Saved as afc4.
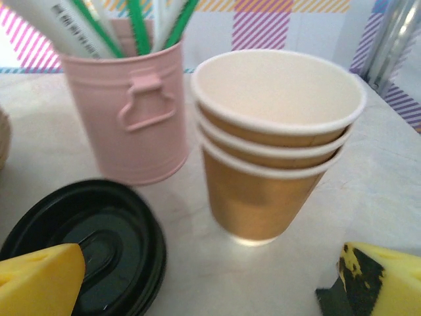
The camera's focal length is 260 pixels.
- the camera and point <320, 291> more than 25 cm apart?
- Nope.
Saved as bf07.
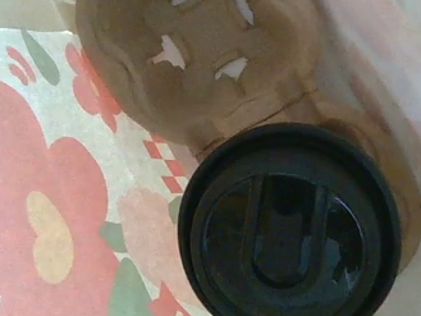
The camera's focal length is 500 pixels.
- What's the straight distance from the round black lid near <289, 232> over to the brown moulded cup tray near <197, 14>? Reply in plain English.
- The Euclidean distance from the round black lid near <289, 232> to the brown moulded cup tray near <197, 14> measures 15.6 cm.
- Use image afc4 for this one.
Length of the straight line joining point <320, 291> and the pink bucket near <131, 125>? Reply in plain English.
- Taking depth into account, point <320, 291> and the pink bucket near <131, 125> are 17.1 cm apart.
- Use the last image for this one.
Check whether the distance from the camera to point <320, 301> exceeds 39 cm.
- Nope.
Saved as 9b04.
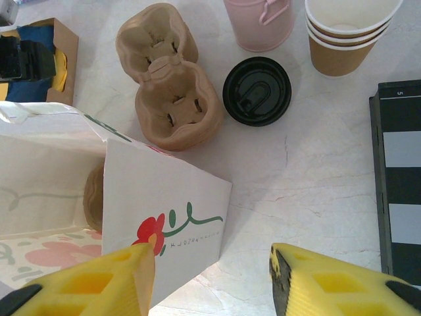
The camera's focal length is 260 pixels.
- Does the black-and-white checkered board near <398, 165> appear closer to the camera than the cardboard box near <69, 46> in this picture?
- Yep.
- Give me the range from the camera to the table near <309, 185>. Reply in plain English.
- Relative to the camera, the table near <309, 185> sits at a depth of 34.0 cm.
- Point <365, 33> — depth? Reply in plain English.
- The camera is separated from point <365, 33> by 24.7 cm.
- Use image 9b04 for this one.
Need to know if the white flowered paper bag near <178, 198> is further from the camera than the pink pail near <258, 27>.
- Nope.
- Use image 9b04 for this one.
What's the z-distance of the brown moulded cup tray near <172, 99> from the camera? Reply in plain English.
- The brown moulded cup tray near <172, 99> lies at roughly 37.6 cm from the camera.
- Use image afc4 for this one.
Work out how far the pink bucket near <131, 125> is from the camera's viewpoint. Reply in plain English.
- The pink bucket near <131, 125> has a depth from the camera of 18.7 cm.
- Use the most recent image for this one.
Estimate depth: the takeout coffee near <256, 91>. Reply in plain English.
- Relative to the camera, the takeout coffee near <256, 91> sits at a depth of 35.8 cm.
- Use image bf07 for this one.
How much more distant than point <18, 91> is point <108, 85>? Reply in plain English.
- The difference in camera distance, point <108, 85> minus point <18, 91>, is 7.5 cm.
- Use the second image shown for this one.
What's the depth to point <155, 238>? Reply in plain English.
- The distance from the camera to point <155, 238> is 22.1 cm.
